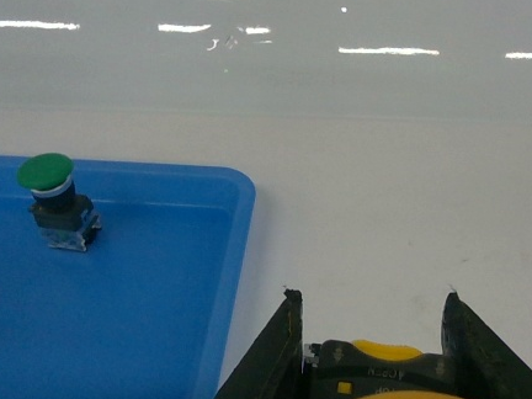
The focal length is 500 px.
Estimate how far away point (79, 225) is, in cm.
38.2
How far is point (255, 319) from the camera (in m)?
0.364
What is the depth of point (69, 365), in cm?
33.2
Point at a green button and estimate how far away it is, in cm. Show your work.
Pixel: (44, 171)
Endpoints: (17, 171), (70, 171)
Size in pixels = 70 - 17 = 53 px
Real size ≈ 3.8 cm
Distance from the camera = focal length * real size / size in pixels = 500 * 3.8 / 53 = 35.8 cm
